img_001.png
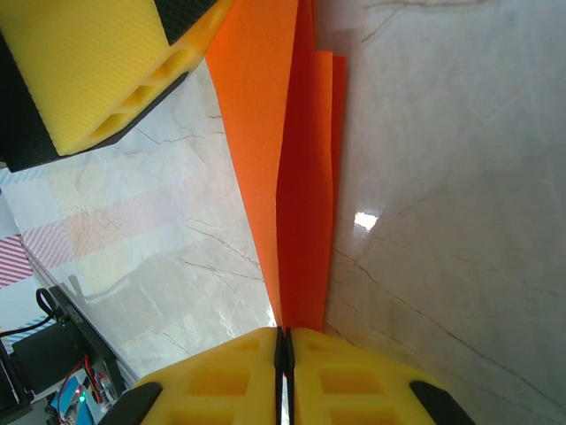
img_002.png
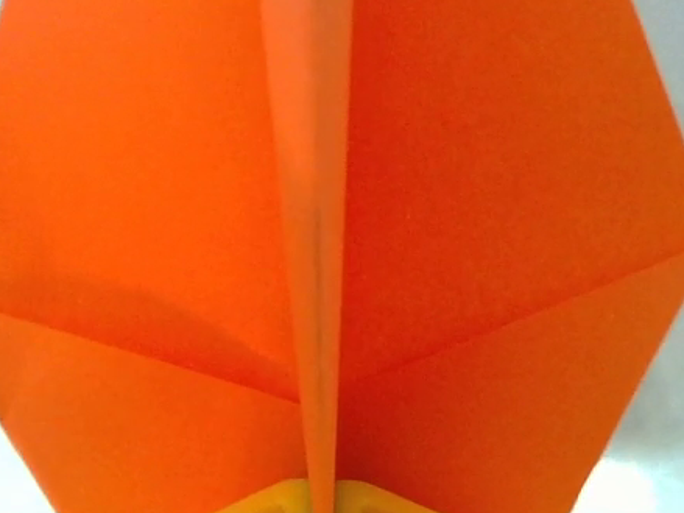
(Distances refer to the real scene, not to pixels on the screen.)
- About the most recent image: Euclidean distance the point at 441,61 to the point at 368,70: 1.0 cm
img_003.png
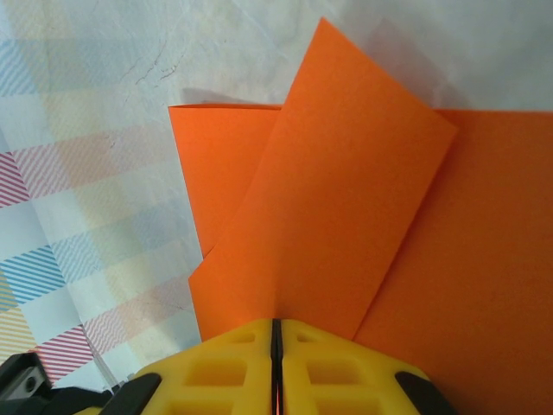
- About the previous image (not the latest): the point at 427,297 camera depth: 8.6 cm
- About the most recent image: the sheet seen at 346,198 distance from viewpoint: 6.0 cm
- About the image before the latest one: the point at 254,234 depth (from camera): 8.6 cm
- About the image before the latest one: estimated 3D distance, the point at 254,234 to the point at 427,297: 2.6 cm
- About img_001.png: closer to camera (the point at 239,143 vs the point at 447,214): the point at 447,214
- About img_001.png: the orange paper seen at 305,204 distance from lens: 8.0 cm
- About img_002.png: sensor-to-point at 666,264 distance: 9.2 cm
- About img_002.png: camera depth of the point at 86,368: 8.8 cm
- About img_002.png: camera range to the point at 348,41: 8.4 cm
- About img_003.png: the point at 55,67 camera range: 17.8 cm
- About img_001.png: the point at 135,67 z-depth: 7.2 cm
